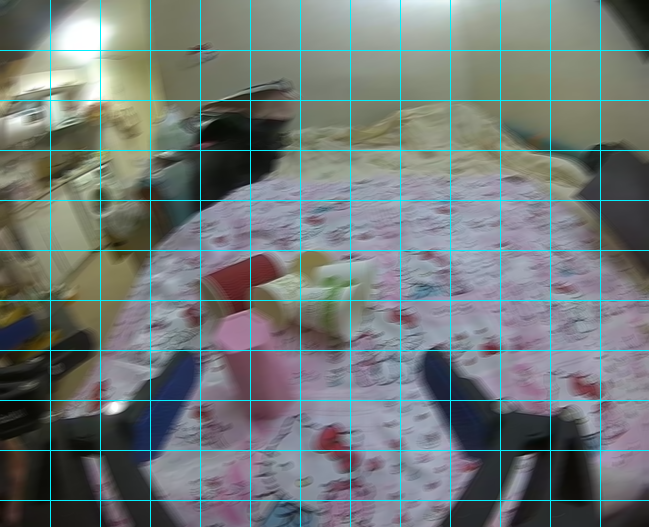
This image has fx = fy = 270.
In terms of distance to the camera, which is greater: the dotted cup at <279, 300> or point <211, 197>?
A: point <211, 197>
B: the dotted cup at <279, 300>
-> A
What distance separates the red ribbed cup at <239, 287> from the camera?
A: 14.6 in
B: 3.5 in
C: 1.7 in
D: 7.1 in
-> A
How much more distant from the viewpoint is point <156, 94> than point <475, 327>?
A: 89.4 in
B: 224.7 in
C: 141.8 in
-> A
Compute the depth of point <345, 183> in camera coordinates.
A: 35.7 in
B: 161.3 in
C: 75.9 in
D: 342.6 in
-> A
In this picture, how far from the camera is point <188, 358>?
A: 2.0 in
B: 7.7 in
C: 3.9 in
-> C
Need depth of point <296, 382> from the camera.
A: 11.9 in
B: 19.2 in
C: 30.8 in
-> A
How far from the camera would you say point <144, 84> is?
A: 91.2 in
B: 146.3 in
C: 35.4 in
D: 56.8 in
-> A
